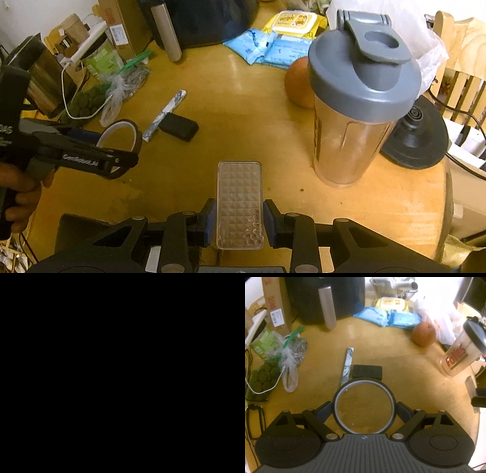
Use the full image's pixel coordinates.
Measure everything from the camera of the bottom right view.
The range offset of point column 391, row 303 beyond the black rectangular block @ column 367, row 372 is 3.9 inches.
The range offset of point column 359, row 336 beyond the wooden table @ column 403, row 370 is 1.8 inches.
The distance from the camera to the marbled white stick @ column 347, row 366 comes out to 10.4 inches.
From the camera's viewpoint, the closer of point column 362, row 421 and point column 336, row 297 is point column 362, row 421.
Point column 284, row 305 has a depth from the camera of 8.9 inches.
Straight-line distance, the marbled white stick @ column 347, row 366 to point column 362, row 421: 5.1 inches.
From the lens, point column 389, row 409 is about 9.2 inches away.
